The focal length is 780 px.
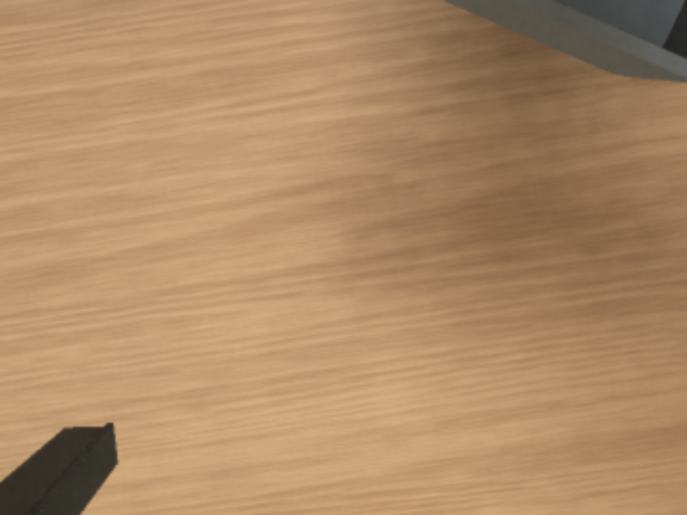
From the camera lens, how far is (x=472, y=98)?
236 millimetres

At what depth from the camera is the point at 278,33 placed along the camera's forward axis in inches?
9.31

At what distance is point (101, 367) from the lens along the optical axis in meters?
0.269

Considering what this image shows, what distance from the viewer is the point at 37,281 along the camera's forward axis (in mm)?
263

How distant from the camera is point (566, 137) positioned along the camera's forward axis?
9.33 inches

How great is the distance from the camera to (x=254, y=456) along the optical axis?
273 mm

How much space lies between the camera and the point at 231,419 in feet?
0.887

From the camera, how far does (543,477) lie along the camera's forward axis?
0.876 feet

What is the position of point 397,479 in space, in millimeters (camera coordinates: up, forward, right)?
(-78, 271, 19)

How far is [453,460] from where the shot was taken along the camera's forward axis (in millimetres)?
268
